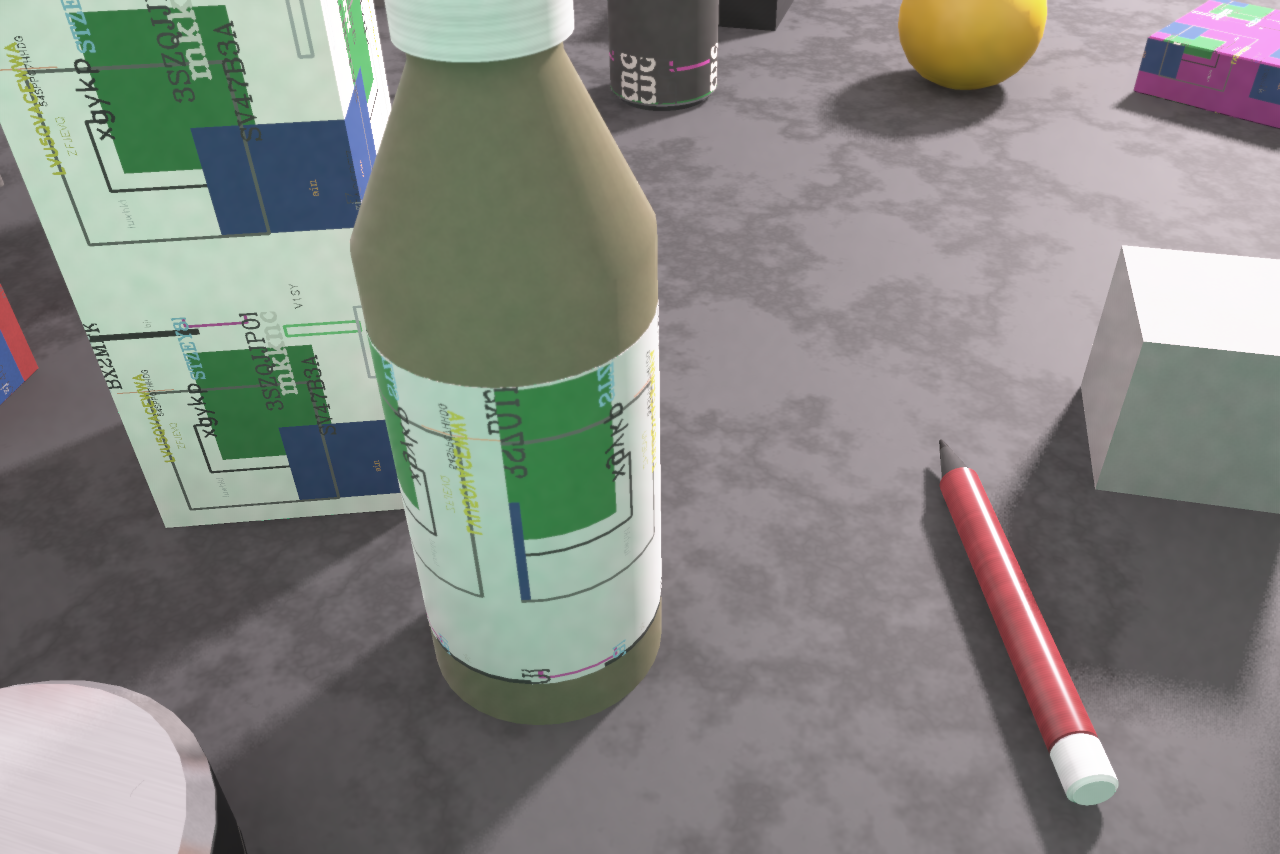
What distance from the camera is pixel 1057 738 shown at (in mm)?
232

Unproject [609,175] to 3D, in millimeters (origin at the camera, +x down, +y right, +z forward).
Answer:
(-43, -5, 184)

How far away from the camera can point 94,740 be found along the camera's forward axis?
8.06 inches

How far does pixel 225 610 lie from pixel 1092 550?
22.8cm

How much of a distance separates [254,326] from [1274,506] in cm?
27.4

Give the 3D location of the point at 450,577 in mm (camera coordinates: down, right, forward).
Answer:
(31, -39, 224)

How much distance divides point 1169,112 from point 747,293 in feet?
0.86

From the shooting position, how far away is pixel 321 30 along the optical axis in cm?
22.1

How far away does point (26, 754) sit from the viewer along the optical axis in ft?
0.67

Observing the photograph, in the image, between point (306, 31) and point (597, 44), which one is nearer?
point (306, 31)

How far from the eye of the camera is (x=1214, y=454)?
0.29 m

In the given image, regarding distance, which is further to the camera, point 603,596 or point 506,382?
point 603,596

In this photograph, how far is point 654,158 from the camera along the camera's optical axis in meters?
0.48

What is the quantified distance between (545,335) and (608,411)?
2.4 cm

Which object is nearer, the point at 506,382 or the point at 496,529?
the point at 506,382

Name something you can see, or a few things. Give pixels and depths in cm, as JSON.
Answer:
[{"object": "pen", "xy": [1027, 638], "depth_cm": 25.1}]

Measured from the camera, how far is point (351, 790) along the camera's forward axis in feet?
0.77

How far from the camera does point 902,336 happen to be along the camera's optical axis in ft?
1.21
